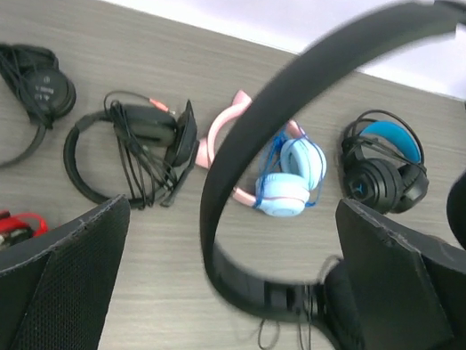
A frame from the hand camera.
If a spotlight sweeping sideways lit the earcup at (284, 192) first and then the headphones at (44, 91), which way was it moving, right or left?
Left
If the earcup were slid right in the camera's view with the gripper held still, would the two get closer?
No
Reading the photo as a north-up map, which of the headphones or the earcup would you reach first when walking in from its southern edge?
The earcup
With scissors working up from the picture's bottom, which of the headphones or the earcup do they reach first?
The earcup
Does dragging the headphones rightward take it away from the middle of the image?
No
